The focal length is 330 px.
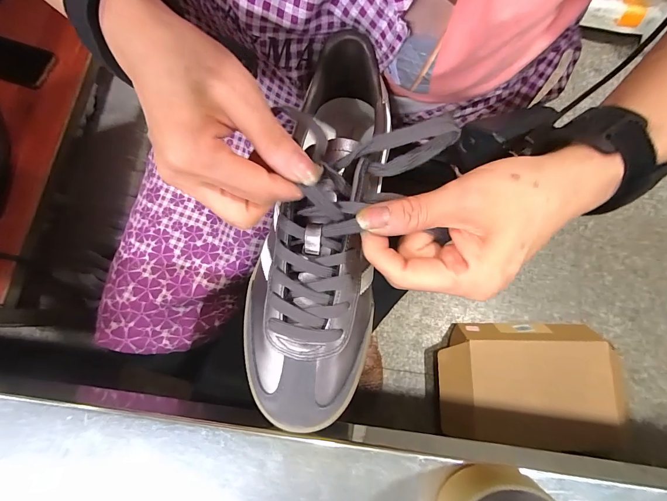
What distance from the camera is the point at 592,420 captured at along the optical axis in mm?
813

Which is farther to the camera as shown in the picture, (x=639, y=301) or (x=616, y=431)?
(x=639, y=301)

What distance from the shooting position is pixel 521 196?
0.513 ft

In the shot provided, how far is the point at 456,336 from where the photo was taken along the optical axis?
35.33 inches

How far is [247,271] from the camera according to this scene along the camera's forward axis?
37.5 cm

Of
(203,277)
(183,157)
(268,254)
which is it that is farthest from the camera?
(203,277)

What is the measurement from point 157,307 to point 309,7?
12.83 inches

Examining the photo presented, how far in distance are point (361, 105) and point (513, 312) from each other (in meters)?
0.86

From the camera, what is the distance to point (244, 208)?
0.18 m

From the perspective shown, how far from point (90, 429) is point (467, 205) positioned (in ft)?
0.87

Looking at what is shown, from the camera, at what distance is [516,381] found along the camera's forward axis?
0.83 m

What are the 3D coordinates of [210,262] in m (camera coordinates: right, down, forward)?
(-0.138, 0.013, 0.369)

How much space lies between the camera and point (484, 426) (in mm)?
793

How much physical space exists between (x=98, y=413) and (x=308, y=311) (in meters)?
0.16

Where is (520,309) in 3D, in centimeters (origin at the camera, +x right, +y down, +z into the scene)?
(54.7, 17.2, 96.1)

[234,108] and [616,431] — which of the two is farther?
[616,431]

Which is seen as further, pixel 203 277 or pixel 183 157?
pixel 203 277

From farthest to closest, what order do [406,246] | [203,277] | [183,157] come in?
[203,277] → [406,246] → [183,157]

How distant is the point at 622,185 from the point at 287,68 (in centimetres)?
22.2

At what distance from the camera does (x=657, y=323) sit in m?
0.96

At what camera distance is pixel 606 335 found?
932 mm

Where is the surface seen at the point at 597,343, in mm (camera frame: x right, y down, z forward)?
(679, 239, 846)

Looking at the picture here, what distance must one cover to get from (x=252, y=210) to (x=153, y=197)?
0.25 m
